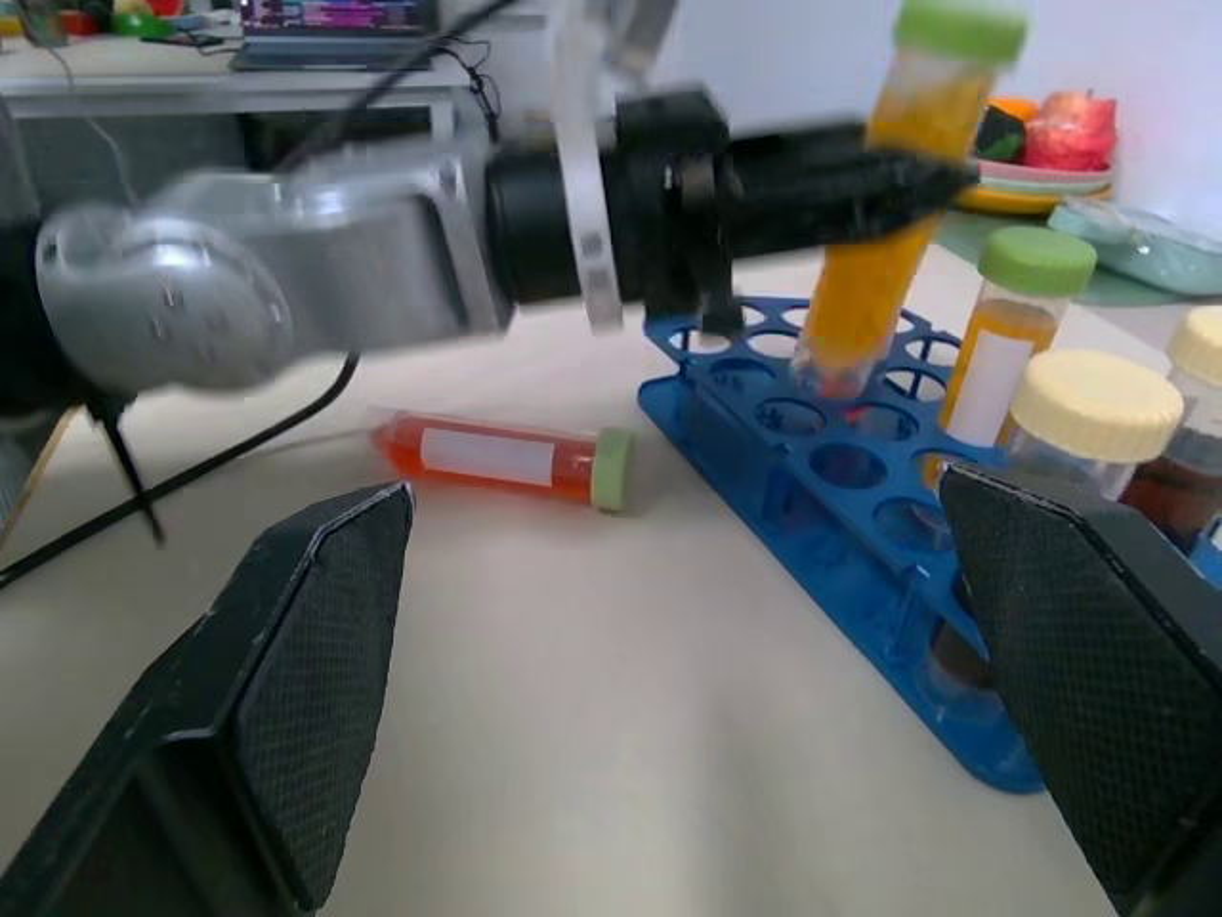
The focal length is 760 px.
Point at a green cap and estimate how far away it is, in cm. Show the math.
Position in the image: (1028, 258)
Edges: (985, 248), (1090, 275)
Span in the image = sqrt((1090 - 985)^2 + (275 - 248)^2) = 108 px
Actual span ≈ 3.6 cm
Depth = focal length * actual span / span in the image = 760 * 3.6 / 108 = 25.3 cm
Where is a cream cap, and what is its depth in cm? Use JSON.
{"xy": [1096, 405], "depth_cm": 17.8}
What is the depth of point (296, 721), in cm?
6.4
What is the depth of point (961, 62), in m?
0.211
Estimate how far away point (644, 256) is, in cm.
22.1
